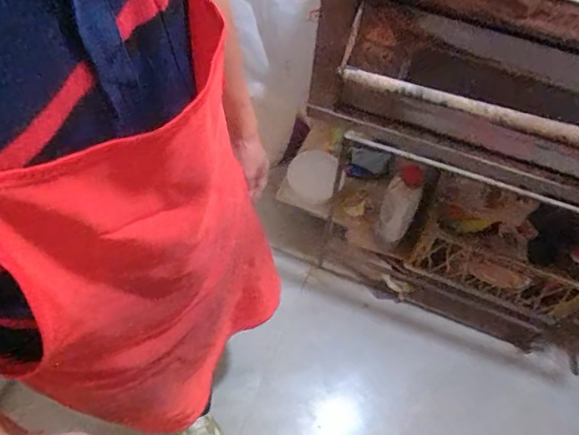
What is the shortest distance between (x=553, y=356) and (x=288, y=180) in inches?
36.26

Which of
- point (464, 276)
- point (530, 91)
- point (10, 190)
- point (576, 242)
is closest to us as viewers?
point (10, 190)

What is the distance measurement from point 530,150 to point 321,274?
0.816 metres

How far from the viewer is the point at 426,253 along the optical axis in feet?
4.268

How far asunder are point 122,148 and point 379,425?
4.259ft

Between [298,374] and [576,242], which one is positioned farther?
[298,374]

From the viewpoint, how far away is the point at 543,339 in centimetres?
137.1

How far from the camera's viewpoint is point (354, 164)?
1.421 m

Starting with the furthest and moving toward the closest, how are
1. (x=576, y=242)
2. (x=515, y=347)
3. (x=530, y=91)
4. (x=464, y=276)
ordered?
(x=515, y=347) → (x=464, y=276) → (x=576, y=242) → (x=530, y=91)

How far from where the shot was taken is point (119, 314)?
379 mm

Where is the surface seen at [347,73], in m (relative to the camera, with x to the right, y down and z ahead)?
(0.090, -0.223, 0.741)

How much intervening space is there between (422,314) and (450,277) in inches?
8.25

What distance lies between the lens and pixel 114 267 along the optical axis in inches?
13.20

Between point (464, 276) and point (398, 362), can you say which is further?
point (398, 362)

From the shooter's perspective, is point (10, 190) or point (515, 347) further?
point (515, 347)

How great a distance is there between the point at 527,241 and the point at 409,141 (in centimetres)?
49.6

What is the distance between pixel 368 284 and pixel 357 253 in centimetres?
12.1

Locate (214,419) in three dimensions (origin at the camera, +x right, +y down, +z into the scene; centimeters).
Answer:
(-20.0, 53.6, 126.4)

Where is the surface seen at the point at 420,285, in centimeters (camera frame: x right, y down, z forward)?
(37.7, 19.6, 137.2)

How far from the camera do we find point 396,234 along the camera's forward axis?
1.340m

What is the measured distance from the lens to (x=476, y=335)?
143.4 cm

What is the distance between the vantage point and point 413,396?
4.576ft

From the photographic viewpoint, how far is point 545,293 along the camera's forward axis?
1.188 metres
